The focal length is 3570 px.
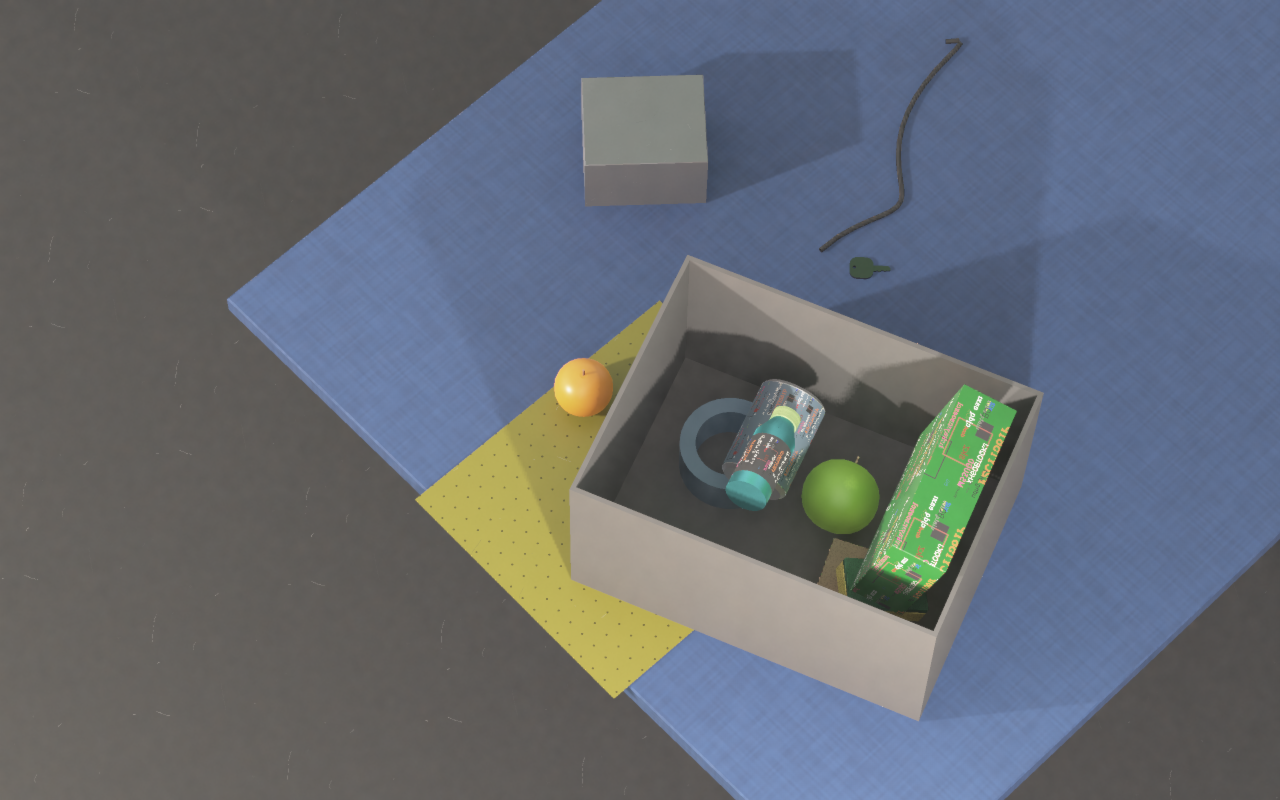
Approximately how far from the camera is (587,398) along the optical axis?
3.854 meters

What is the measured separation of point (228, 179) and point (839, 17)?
1059 millimetres

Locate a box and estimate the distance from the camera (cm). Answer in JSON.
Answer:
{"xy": [933, 500], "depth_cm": 357.6}

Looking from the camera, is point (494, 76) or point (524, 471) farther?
point (494, 76)

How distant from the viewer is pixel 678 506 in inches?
151.48

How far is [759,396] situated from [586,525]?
0.250 metres

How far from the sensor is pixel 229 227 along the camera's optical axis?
4.800 m

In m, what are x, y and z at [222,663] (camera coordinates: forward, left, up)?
(4.508, 0.528, -0.333)

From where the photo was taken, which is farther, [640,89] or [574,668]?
[574,668]

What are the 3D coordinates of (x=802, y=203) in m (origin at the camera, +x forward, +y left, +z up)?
(4.029, -0.184, 0.222)

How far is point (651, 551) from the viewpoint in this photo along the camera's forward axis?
3.659 meters

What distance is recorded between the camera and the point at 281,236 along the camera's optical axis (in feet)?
15.731

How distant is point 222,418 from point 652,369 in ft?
3.472

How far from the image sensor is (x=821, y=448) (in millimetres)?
3881

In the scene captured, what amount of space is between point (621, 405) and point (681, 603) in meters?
0.224

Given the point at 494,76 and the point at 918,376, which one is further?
the point at 494,76

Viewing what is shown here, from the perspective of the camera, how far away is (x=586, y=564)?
3.758 metres

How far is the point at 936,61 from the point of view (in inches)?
162.12
